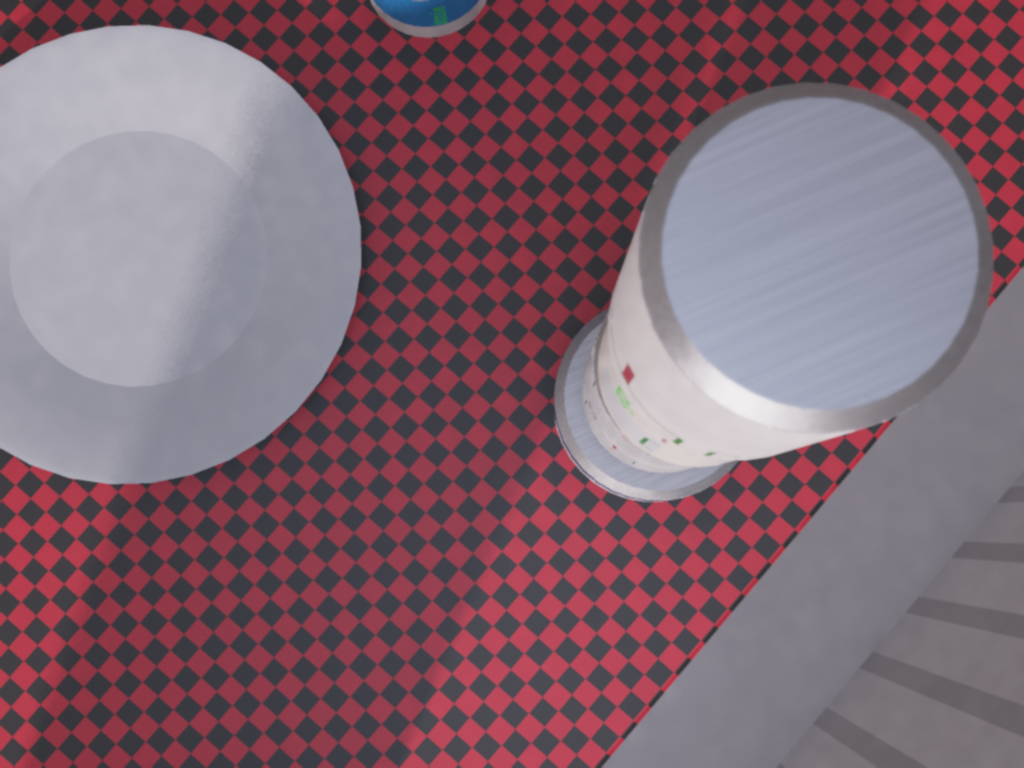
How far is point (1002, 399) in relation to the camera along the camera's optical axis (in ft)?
4.27

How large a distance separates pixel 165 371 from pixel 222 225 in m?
0.07

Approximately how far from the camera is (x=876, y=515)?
4.249 feet

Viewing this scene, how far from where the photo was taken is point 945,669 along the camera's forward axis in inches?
42.34

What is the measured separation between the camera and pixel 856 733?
1.15 meters

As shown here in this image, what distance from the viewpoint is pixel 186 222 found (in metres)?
0.70

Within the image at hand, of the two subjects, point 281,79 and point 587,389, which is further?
point 281,79

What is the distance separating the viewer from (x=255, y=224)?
2.287 ft

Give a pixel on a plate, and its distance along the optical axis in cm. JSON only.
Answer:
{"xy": [163, 253], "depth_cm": 69.6}

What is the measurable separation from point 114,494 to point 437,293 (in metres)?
0.17

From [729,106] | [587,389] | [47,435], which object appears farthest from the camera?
[47,435]

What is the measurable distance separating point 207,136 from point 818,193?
453 millimetres

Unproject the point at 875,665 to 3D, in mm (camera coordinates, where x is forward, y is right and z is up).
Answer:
(1245, 284, -220)

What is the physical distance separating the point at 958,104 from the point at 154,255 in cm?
35.9

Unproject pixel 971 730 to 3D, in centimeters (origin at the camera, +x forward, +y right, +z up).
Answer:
(93.9, 27.0, -20.4)

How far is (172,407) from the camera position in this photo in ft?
2.25

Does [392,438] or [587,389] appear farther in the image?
[392,438]

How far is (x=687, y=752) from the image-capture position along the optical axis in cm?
127.9
